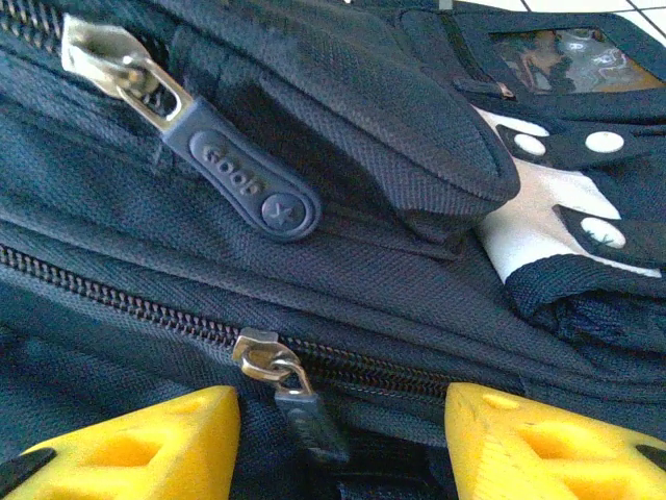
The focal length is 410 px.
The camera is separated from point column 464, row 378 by 0.106 m.
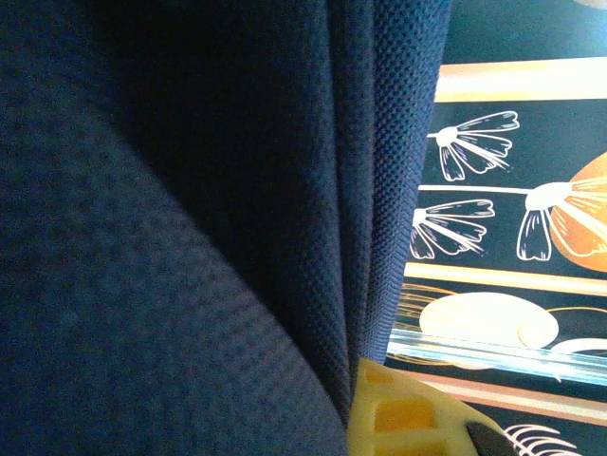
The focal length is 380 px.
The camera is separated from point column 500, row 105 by 0.406 m.
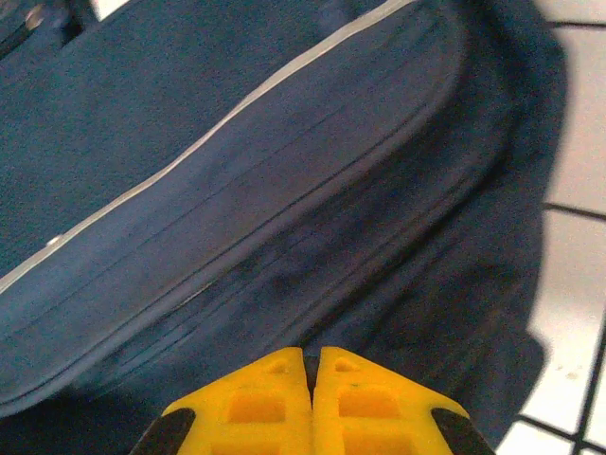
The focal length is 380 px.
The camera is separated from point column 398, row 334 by 0.176 m.
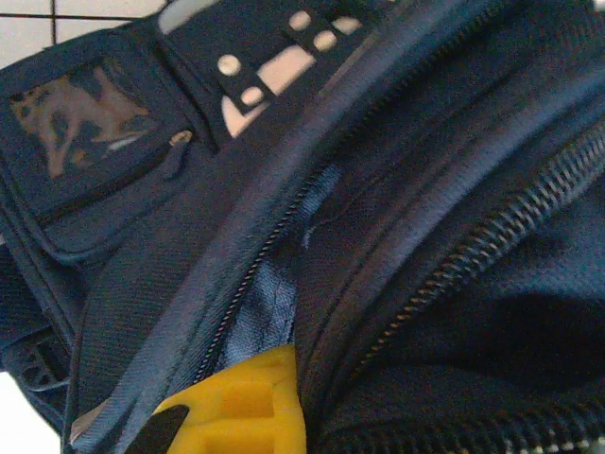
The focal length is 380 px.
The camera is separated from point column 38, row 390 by 0.226 m.
